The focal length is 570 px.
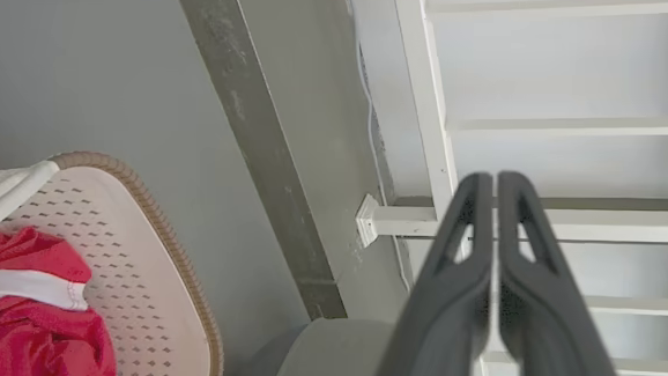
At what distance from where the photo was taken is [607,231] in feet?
2.876

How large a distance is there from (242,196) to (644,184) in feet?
2.513

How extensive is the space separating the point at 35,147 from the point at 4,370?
200 mm

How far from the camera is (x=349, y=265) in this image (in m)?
0.999

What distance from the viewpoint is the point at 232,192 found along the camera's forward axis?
0.820m

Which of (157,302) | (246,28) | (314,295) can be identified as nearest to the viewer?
(157,302)

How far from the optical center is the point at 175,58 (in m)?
0.715

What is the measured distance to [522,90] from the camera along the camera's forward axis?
1.040 m

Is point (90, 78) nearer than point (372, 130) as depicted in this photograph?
Yes

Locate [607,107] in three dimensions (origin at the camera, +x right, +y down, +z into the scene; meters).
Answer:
(0.516, -0.154, 0.996)

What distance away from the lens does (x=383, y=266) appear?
1.154m

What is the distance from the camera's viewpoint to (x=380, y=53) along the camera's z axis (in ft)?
3.403

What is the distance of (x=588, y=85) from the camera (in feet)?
3.230

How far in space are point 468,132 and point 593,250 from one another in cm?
49.2

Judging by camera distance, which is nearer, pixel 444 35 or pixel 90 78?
pixel 90 78

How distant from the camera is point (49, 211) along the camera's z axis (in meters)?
0.509

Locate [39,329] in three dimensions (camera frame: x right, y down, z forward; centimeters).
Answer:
(-21.7, 10.6, 49.0)

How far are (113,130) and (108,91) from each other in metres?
0.039

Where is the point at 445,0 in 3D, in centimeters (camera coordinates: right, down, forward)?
(19.5, -33.5, 98.1)

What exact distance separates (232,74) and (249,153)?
0.120 m

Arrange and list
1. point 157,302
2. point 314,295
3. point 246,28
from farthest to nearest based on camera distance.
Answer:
1. point 314,295
2. point 246,28
3. point 157,302

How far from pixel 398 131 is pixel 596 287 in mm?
559
